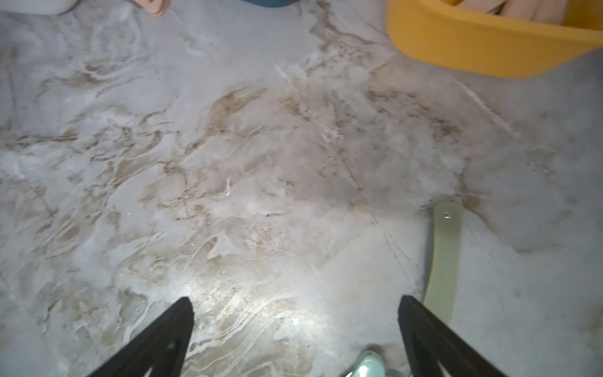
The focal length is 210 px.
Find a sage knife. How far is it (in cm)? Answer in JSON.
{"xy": [445, 254], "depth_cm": 17.2}
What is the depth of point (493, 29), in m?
0.122
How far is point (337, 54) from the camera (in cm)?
19.5
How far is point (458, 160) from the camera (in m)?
0.180
